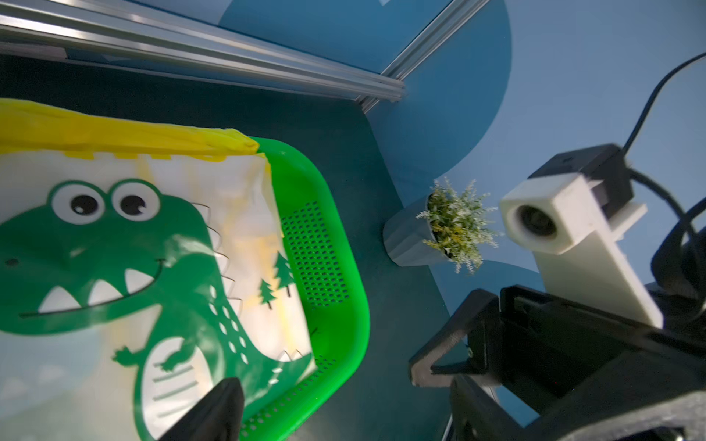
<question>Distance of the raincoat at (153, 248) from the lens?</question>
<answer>Roughly 17.6cm.</answer>
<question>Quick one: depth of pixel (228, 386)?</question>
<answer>Roughly 8.4cm.</answer>
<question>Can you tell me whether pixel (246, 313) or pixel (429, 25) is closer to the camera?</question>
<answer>Pixel (246, 313).</answer>
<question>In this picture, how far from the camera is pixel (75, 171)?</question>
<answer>Roughly 15.8cm.</answer>
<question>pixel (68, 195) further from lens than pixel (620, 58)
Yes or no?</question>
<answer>No.</answer>
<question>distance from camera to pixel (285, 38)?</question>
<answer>Roughly 38.1cm.</answer>
